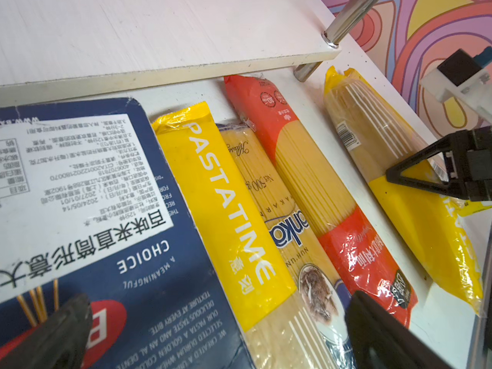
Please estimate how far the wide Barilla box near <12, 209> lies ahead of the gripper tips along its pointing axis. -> Approx. 0.019 m
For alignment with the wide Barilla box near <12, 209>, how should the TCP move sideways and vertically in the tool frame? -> 0.080 m to the left, 0.028 m up
